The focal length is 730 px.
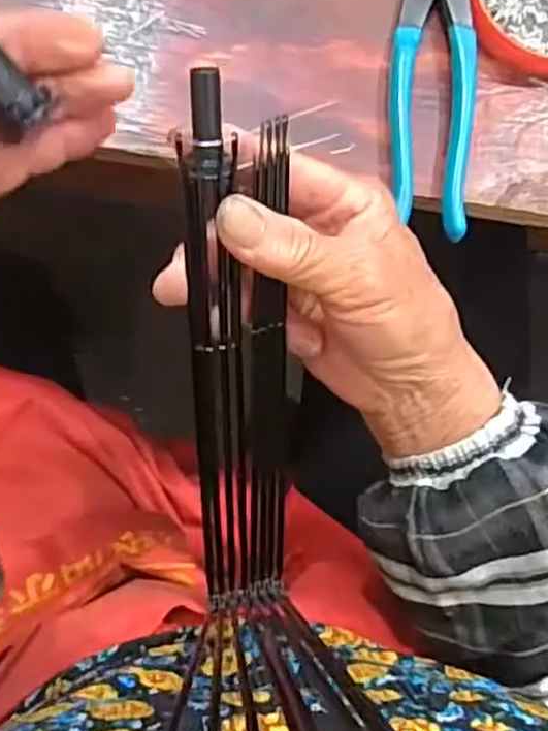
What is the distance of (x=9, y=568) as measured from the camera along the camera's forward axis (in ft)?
1.492

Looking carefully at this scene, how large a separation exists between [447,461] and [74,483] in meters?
0.299

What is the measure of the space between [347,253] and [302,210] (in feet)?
0.105

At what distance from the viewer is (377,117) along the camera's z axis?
1.147ft

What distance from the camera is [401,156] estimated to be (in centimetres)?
33.4

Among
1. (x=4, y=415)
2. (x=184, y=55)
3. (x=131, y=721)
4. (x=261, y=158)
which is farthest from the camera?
(x=4, y=415)

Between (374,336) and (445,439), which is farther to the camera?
(445,439)

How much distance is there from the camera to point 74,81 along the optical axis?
25.9 cm

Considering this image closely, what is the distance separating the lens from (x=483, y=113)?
351 millimetres

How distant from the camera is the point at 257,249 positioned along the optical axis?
10.19 inches

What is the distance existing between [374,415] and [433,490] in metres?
0.040

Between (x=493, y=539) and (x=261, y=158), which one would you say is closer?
(x=261, y=158)

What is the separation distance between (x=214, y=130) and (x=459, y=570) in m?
0.199

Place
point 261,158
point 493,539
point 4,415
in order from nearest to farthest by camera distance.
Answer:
1. point 261,158
2. point 493,539
3. point 4,415

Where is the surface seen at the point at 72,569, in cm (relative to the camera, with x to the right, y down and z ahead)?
(-12.5, 12.8, 46.6)

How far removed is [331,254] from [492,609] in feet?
0.545

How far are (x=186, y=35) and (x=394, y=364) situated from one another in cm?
19.0

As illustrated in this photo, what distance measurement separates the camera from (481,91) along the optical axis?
352 mm

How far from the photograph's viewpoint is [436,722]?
0.798 ft

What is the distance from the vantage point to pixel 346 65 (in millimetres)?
354

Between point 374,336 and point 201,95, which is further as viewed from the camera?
point 374,336

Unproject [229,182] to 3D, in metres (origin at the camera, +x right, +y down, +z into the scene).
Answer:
(-0.015, -0.064, 0.256)

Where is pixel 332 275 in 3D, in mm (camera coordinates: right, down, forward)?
(22, -33, 262)
